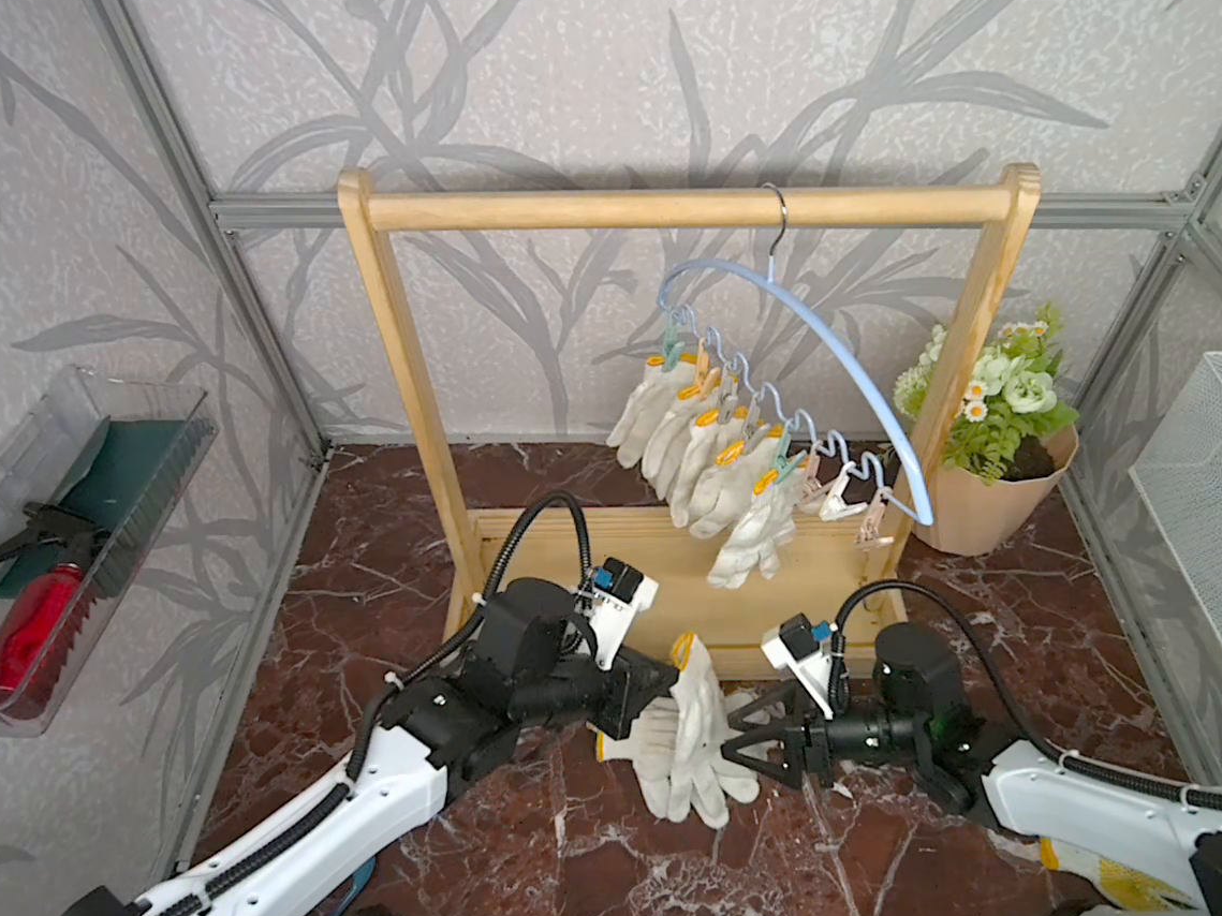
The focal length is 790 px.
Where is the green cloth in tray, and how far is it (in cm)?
(112, 488), 73.8 cm
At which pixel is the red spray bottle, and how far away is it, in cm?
(20, 666), 57.1 cm
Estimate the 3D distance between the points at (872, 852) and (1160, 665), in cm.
49.5
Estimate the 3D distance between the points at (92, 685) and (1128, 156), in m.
1.281
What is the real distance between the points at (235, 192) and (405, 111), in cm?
24.1
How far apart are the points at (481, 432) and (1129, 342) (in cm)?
96.1
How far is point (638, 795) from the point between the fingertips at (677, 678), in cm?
19.6
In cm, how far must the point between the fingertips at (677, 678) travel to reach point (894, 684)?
20.2
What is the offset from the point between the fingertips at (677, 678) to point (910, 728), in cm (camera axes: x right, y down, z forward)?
19.9, 2.6, -8.1
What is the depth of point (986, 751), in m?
0.644
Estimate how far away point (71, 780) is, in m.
0.769
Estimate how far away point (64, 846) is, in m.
0.761
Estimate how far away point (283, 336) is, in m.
1.106
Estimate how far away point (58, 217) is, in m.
0.749
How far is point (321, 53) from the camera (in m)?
0.840
